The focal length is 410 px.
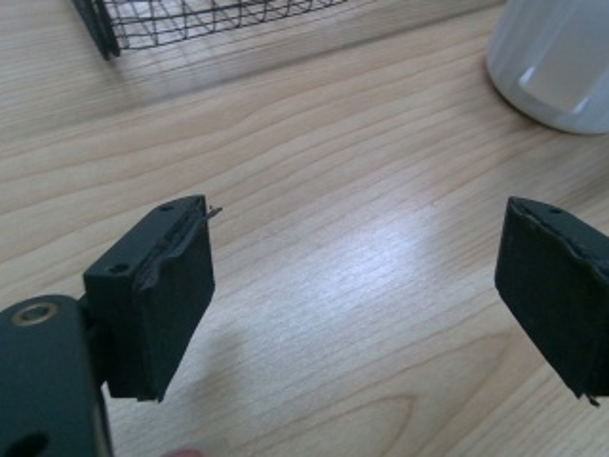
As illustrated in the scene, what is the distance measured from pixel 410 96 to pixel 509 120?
0.048 meters

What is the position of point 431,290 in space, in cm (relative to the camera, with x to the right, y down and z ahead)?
(4.4, 2.1, 14.0)

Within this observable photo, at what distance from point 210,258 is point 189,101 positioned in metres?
0.102

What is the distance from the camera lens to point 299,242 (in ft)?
0.482

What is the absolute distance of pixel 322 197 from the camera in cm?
15.8

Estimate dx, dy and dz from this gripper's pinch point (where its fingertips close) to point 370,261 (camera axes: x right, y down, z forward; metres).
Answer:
(0.007, 0.010, 0.034)

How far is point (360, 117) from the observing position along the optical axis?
18.3 cm

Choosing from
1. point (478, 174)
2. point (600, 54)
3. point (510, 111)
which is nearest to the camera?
point (600, 54)

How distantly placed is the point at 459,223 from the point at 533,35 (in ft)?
0.291

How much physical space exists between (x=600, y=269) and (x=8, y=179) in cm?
18.0

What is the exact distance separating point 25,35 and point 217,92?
9.4 cm

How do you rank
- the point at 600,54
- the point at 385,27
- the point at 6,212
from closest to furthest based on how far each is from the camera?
the point at 600,54
the point at 6,212
the point at 385,27

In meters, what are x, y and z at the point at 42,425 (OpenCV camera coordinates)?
(-0.030, 0.023, 0.050)

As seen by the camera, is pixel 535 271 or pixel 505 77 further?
pixel 505 77

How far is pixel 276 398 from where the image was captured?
0.119 meters

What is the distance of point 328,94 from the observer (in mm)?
189

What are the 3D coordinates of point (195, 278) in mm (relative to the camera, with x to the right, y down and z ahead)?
(-24, 11, 93)

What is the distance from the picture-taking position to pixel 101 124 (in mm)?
170

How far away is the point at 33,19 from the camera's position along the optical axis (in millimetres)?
201

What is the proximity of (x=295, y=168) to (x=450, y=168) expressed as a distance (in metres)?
0.065

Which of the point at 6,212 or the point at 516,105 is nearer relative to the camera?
the point at 6,212

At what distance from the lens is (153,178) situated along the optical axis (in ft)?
0.517

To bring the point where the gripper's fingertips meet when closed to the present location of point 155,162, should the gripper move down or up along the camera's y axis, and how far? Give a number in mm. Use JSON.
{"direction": "up", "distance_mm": 27}

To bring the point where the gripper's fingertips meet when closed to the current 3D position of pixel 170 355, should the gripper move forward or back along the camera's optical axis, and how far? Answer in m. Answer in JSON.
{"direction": "back", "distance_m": 0.030}

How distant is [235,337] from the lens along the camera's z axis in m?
0.128

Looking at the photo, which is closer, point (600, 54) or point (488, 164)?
point (600, 54)

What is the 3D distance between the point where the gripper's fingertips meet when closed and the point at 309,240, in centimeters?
4.0
